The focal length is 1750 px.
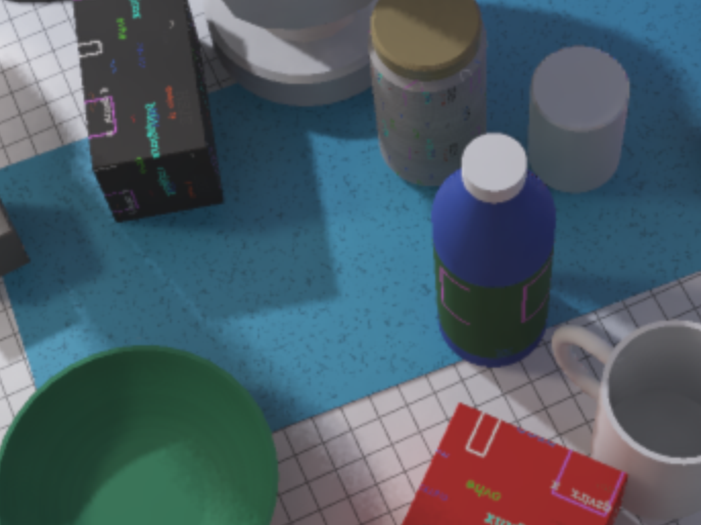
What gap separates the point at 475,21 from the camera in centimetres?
91.0

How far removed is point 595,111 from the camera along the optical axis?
3.118ft

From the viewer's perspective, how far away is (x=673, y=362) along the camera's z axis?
3.029 feet

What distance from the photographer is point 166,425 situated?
0.97m

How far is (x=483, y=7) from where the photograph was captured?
1073 mm

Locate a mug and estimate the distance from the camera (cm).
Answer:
(665, 411), 95.9 cm

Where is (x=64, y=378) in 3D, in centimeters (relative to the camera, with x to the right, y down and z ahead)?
(-15.6, 6.3, 95.0)

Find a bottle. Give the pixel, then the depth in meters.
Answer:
(493, 254), 0.849 meters

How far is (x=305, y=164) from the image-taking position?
1038 millimetres

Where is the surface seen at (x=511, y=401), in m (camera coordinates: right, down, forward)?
(0.089, 0.077, 0.971)

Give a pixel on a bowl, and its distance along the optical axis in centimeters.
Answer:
[133,487], 96.0 centimeters

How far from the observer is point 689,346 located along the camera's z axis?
0.90 meters

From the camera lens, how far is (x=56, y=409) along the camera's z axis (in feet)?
3.13
